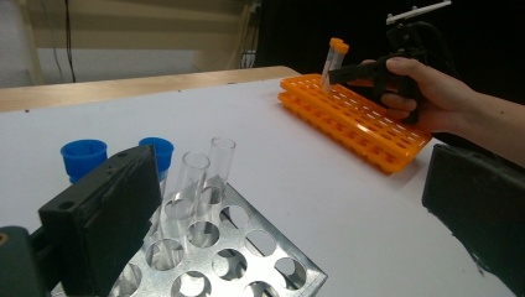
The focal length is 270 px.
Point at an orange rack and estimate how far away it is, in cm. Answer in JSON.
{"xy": [386, 141], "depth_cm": 37.4}
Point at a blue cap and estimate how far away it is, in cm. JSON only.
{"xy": [77, 151], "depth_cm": 11.5}
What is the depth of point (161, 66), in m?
2.116
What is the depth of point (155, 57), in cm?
221.3
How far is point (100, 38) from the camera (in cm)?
134.1
